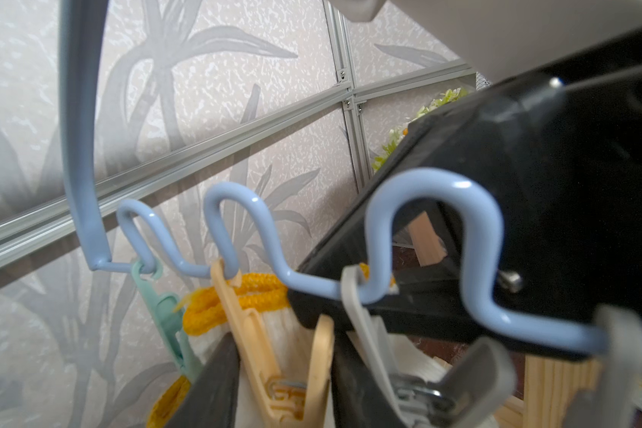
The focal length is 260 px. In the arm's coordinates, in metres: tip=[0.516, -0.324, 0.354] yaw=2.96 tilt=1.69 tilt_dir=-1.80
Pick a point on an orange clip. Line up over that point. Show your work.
Orange clip: at (292, 406)
Going straight down, the gripper lands at: (285, 343)
Offset right in the picture ≈ 0.000 m
Offset up in the picture ≈ -0.014 m
Picture right, in the arm's axes = (cos(yaw), sin(yaw)) = (cos(2.96), sin(2.96)) = (-0.984, 0.181)
Picture up, in the arm's axes = (-sin(yaw), cos(yaw)) = (-0.181, -0.984)
Move = offset right * picture right + offset up * picture up = 0.000 * (-0.984, 0.181) + (-0.014) * (-0.181, -0.984) = (0.003, 0.014) m
Target = tip + move = (0.516, -0.324) + (0.003, 0.014) = (0.519, -0.310) m
Distance to move = sqrt(0.003^2 + 0.014^2) = 0.014 m
Already lined up (within 0.02 m)? 0.014 < 0.02, so yes
